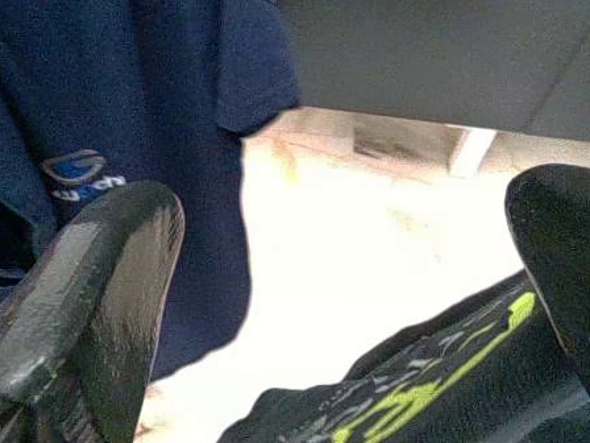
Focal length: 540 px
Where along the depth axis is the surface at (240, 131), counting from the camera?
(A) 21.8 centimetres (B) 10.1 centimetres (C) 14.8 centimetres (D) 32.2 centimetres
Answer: (D)
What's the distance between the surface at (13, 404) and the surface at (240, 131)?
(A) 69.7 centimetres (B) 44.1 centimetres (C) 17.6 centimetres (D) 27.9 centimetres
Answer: (D)
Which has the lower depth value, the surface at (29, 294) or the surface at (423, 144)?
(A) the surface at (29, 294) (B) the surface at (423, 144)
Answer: (A)
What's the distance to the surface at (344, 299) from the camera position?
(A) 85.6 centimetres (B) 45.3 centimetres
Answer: (A)
